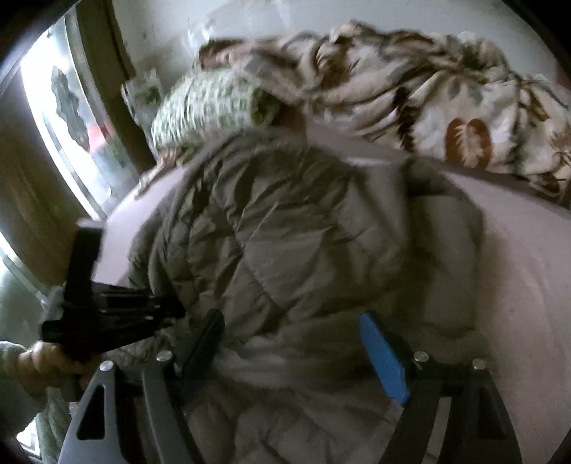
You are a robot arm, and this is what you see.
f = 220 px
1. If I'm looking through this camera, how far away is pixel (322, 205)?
175 millimetres
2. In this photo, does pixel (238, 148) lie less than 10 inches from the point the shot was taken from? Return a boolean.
true
